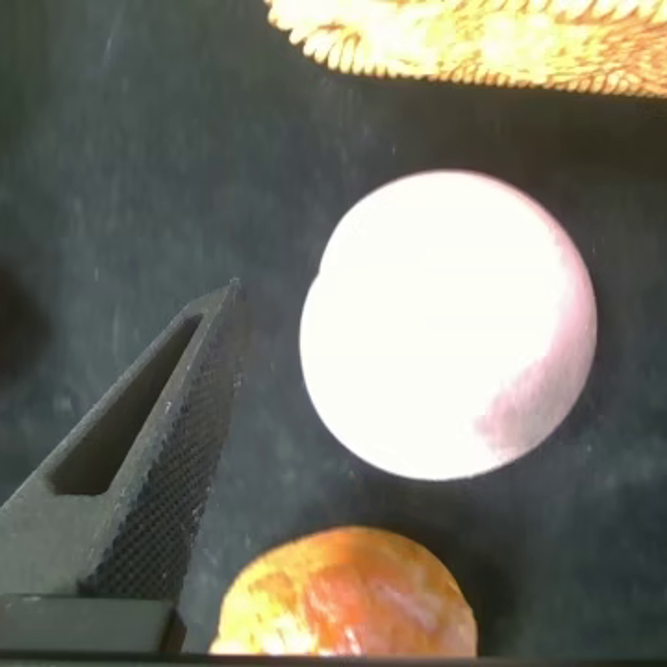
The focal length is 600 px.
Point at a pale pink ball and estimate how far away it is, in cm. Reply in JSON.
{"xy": [449, 332], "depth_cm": 11.9}
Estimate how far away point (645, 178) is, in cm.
14.8
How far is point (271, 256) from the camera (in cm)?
15.6
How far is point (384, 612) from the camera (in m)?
0.142
